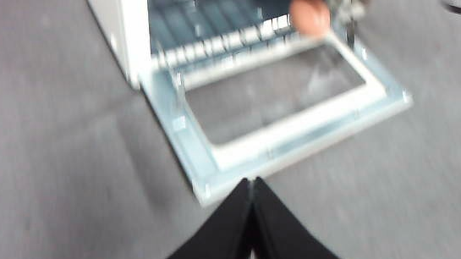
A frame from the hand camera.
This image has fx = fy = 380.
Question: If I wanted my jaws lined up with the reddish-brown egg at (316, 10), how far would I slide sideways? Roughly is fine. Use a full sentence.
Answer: I need to move sideways to line up with the reddish-brown egg at (316, 10), and the move is 0.08 m to the right.

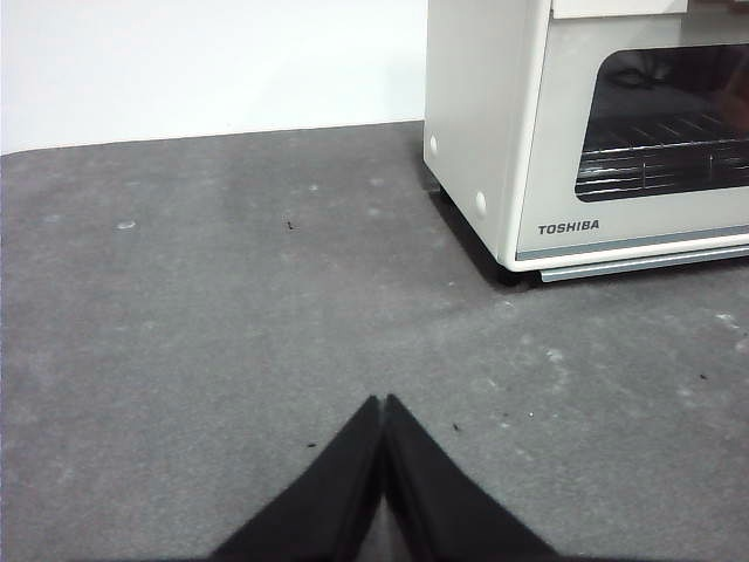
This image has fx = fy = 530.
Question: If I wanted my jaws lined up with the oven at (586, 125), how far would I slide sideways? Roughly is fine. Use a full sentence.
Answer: I need to move sideways to line up with the oven at (586, 125), and the move is 0.11 m to the right.

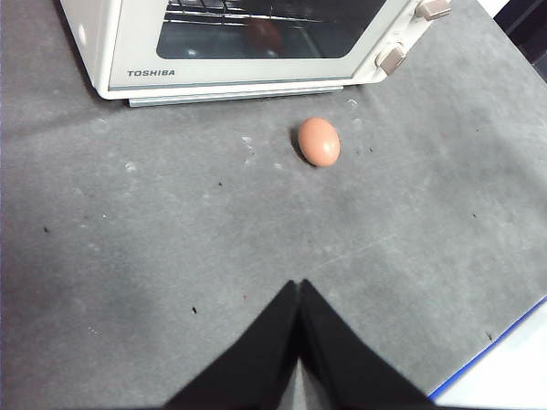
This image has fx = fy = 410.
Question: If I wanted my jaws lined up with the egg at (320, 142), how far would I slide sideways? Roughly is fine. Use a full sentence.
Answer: I need to move sideways to line up with the egg at (320, 142), and the move is 0.02 m to the right.

